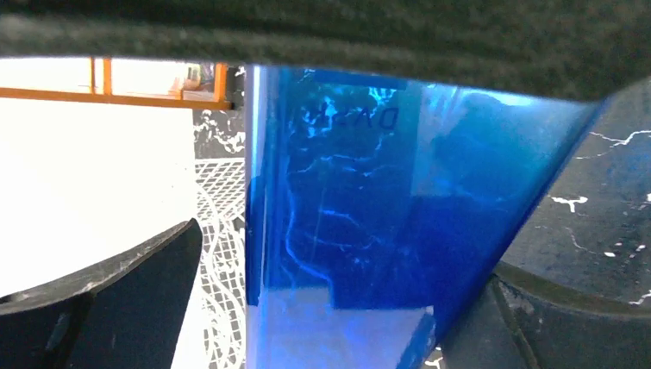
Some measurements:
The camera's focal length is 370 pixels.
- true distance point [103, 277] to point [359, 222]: 6.5 centimeters.
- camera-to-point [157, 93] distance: 46.3 centimeters.
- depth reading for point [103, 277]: 8.8 centimeters.
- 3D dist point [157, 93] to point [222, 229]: 21.4 centimeters.
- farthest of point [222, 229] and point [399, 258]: Point [222, 229].
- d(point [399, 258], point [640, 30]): 5.1 centimeters.
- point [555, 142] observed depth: 6.2 centimeters.
